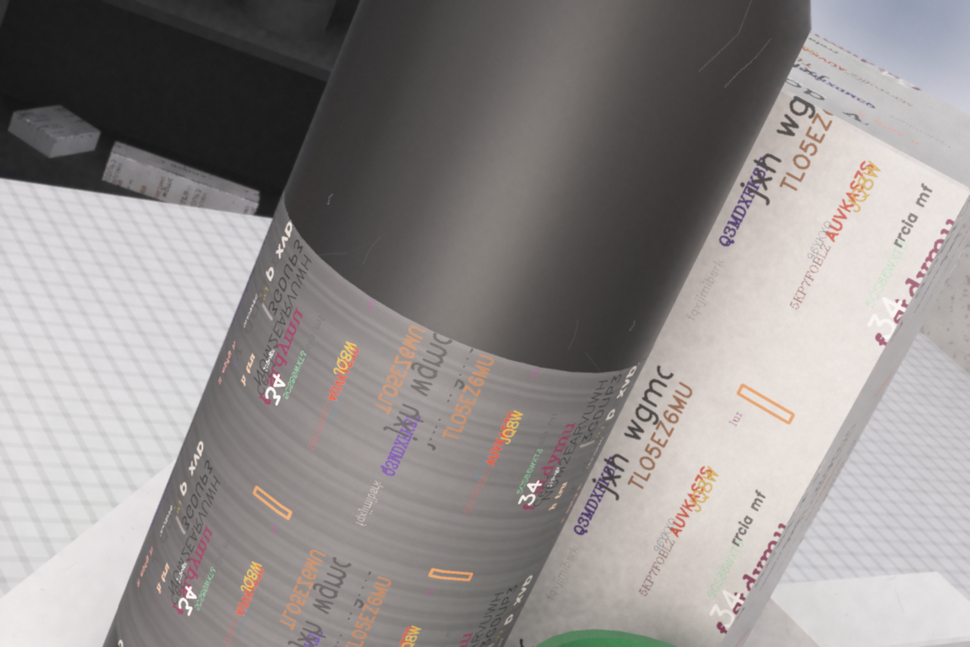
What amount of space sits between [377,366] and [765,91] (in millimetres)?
95

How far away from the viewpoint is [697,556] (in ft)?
1.620

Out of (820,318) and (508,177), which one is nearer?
(508,177)

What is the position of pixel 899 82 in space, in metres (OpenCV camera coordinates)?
(0.107, -0.062, 0.514)

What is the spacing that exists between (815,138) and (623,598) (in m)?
0.129

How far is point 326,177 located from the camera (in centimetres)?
40.6

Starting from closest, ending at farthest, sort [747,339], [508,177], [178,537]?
[508,177]
[178,537]
[747,339]

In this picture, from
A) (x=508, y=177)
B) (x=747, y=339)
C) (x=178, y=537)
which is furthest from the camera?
(x=747, y=339)

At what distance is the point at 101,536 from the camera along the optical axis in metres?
0.570

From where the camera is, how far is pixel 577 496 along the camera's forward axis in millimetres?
443

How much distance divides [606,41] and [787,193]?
106 millimetres

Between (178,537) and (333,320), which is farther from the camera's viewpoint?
(178,537)

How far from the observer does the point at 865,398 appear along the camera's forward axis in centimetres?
49.3

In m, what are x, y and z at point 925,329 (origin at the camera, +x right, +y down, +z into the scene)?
(0.417, 0.006, 1.881)

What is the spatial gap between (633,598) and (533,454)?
102 mm

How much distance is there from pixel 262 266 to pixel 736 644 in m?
0.198

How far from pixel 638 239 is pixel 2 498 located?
714 mm

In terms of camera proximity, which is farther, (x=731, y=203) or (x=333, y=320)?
(x=731, y=203)

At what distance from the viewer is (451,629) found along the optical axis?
0.433m

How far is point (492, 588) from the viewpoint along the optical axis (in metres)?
0.433

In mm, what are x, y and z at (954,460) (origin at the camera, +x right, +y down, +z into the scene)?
(386, 112, 1631)

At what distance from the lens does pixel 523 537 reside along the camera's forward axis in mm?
430

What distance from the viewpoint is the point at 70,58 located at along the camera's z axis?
2556 millimetres
